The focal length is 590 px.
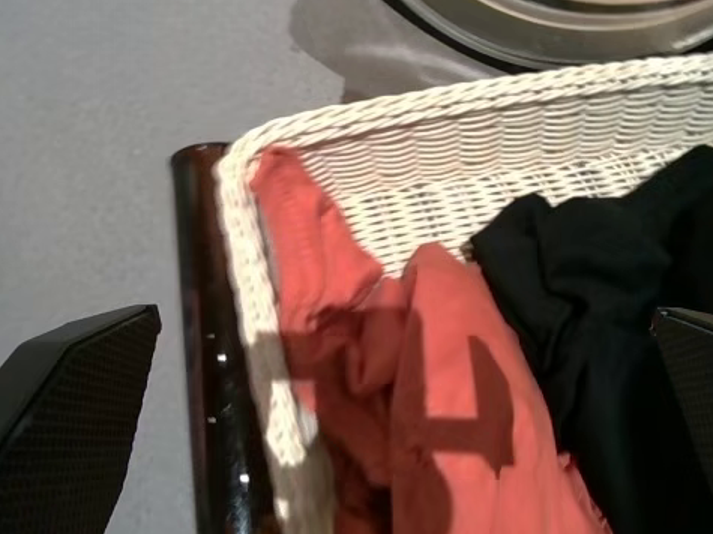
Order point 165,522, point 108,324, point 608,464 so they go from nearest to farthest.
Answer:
point 108,324 < point 608,464 < point 165,522

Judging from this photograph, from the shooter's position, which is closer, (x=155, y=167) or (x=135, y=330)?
(x=135, y=330)

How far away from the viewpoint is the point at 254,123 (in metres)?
0.732

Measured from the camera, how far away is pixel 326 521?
26.7 centimetres

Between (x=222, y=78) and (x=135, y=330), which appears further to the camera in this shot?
(x=222, y=78)

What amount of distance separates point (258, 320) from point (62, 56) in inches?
26.62

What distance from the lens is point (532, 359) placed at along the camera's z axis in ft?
1.014

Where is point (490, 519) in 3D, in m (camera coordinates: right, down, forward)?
(0.057, 0.109, 0.252)

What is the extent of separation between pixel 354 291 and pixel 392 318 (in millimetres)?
25

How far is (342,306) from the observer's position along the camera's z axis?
0.307m

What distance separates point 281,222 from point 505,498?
0.166 m

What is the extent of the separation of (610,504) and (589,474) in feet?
0.052

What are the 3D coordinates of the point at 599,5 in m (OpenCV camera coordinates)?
(0.134, -0.145, 0.325)

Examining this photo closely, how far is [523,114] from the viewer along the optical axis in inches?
12.56

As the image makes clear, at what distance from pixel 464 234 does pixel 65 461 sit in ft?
0.943

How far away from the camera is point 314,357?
0.292 meters

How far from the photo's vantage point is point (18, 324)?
681 mm

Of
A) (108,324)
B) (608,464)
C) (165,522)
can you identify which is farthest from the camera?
(165,522)

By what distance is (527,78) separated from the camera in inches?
12.10

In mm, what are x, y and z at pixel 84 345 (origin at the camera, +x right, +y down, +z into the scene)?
(-40, 12, 85)

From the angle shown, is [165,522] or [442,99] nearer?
[442,99]

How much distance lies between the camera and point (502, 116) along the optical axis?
1.039 ft

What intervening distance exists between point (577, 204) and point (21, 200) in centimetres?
67.5
